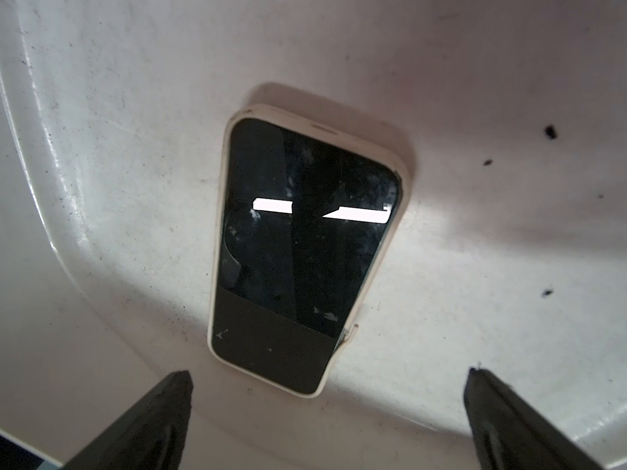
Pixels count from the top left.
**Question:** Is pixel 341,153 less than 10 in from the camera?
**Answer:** yes

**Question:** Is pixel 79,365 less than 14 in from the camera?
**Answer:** yes

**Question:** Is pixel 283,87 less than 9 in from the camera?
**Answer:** yes

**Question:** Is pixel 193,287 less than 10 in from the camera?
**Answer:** yes

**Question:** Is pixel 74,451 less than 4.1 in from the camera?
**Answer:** no

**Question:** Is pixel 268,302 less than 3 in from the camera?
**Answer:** no

